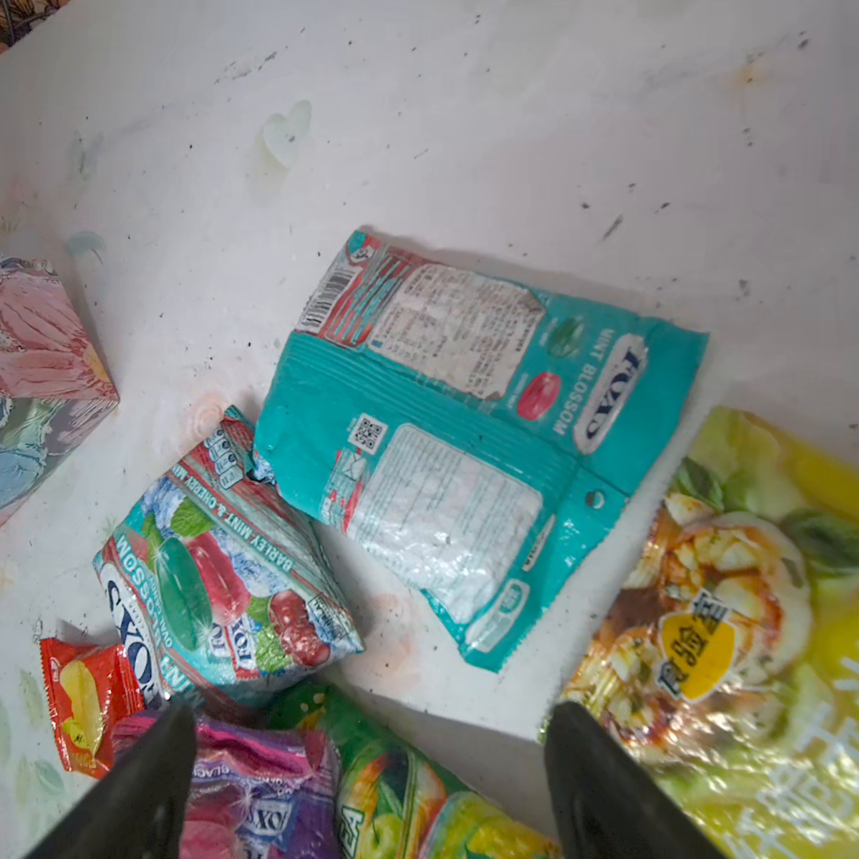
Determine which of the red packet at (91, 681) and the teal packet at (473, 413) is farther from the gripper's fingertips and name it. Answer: red packet
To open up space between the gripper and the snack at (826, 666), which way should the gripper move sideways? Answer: left
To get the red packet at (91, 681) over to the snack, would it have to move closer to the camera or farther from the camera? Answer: closer
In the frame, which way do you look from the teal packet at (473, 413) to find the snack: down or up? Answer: down
